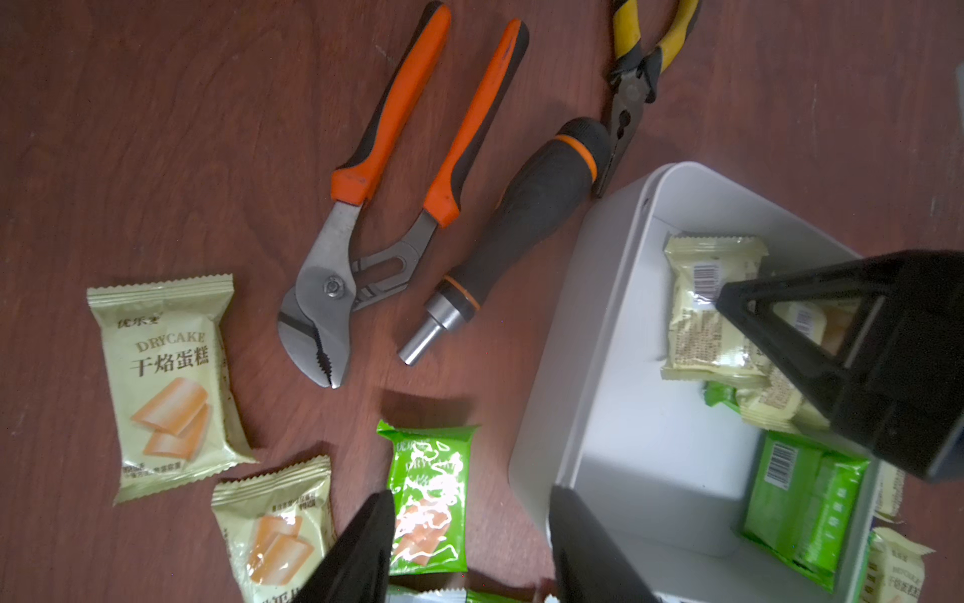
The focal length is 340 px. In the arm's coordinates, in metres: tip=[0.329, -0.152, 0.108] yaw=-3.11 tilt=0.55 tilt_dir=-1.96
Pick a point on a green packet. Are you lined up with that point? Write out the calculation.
Green packet: at (430, 459)
Going straight down, the gripper lands at: (435, 410)
Error right in the image ≈ -0.005 m
Error up in the image ≈ -0.019 m
Image right, in the arm's axes = (cos(yaw), sin(yaw)) = (cos(-3.11), sin(-3.11)) = (-1.000, -0.032)
Image up, in the arm's axes = (-sin(yaw), cos(yaw)) = (0.032, -1.000)
Move = error right · image right + error up · image up = -0.005 · (-1.000, -0.032) + (-0.019) · (0.032, -1.000) = (0.004, 0.019) m
Goal = tip + move = (0.329, -0.152) + (0.004, 0.019) = (0.333, -0.133) m
Distance to move = √(0.004² + 0.019²) = 0.019 m
Lined up (within 0.02 m)? 0.019 < 0.02, so yes
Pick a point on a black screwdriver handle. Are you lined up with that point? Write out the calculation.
Black screwdriver handle: at (550, 185)
Going straight down, the gripper lands at: (435, 410)
Error right in the image ≈ 0.054 m
Error up in the image ≈ 0.109 m
Image right, in the arm's axes = (cos(yaw), sin(yaw)) = (cos(-3.11), sin(-3.11)) = (-1.000, -0.032)
Image up, in the arm's axes = (-sin(yaw), cos(yaw)) = (0.032, -1.000)
Move = error right · image right + error up · image up = 0.054 · (-1.000, -0.032) + 0.109 · (0.032, -1.000) = (-0.051, -0.111) m
Goal = tip + move = (0.329, -0.152) + (-0.051, -0.111) = (0.278, -0.263) m
Distance to move = √((-0.051)² + (-0.111)²) = 0.122 m
Lined up (within 0.02 m)? 0.122 ≥ 0.02, so no
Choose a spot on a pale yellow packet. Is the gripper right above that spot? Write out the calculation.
Pale yellow packet: at (175, 413)
Going straight down, the gripper lands at: (435, 410)
Error right in the image ≈ -0.114 m
Error up in the image ≈ 0.011 m
Image right, in the arm's axes = (cos(yaw), sin(yaw)) = (cos(-3.11), sin(-3.11)) = (-1.000, -0.032)
Image up, in the arm's axes = (-sin(yaw), cos(yaw)) = (0.032, -1.000)
Move = error right · image right + error up · image up = -0.114 · (-1.000, -0.032) + 0.011 · (0.032, -1.000) = (0.114, -0.007) m
Goal = tip + move = (0.329, -0.152) + (0.114, -0.007) = (0.443, -0.159) m
Distance to move = √(0.114² + (-0.007)²) = 0.114 m
Lined up (within 0.02 m)? 0.114 ≥ 0.02, so no
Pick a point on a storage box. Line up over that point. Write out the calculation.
Storage box: at (620, 434)
Going straight down, the gripper lands at: (435, 410)
Error right in the image ≈ 0.116 m
Error up in the image ≈ -0.022 m
Image right, in the arm's axes = (cos(yaw), sin(yaw)) = (cos(-3.11), sin(-3.11)) = (-1.000, -0.032)
Image up, in the arm's axes = (-sin(yaw), cos(yaw)) = (0.032, -1.000)
Move = error right · image right + error up · image up = 0.116 · (-1.000, -0.032) + (-0.022) · (0.032, -1.000) = (-0.117, 0.018) m
Goal = tip + move = (0.329, -0.152) + (-0.117, 0.018) = (0.212, -0.134) m
Distance to move = √((-0.117)² + 0.018²) = 0.118 m
Lined up to begin with (within 0.02 m)? 0.118 ≥ 0.02, so no
